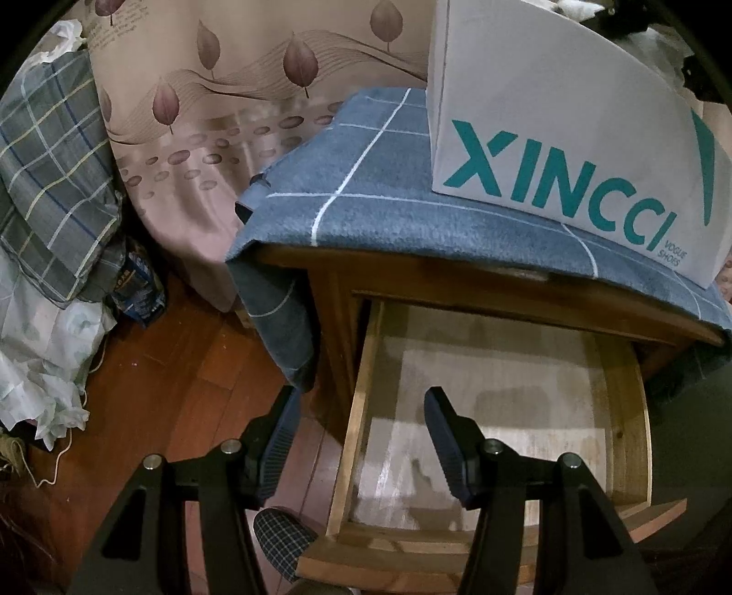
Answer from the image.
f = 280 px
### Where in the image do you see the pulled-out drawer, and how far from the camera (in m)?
(x=362, y=412), 0.22 m

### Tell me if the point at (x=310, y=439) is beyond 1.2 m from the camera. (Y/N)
N

